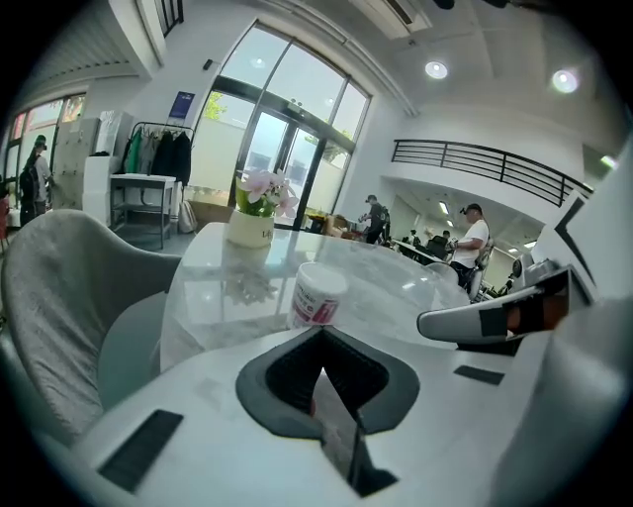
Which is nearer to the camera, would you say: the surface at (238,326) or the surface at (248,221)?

Looking at the surface at (238,326) and the surface at (248,221), what sits nearer the lens is the surface at (238,326).

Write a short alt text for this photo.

A wrist-camera view of a white tub and potted pink flowers on a shiny table in a bright, busy room.

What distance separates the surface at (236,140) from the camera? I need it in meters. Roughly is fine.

From the viewpoint of this photo, the surface at (236,140) is 2.1 metres away.

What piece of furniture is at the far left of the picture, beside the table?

A grey upholstered chair

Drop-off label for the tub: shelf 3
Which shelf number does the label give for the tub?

Shelf 3

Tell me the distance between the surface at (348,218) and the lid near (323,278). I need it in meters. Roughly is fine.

The distance separating the surface at (348,218) and the lid near (323,278) is roughly 4.0 metres.

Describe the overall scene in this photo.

A fisheye view shows a bright indoor space with a glossy pale table, a grey upholstered chair and tall windows. A flower pot and a white tub stand on the table, with part of a gripper in the foreground. Several people are in the background, below a balcony with a dark railing.

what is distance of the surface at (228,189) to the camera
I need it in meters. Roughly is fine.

Relative to the camera, the surface at (228,189) sits at a depth of 2.4 metres.

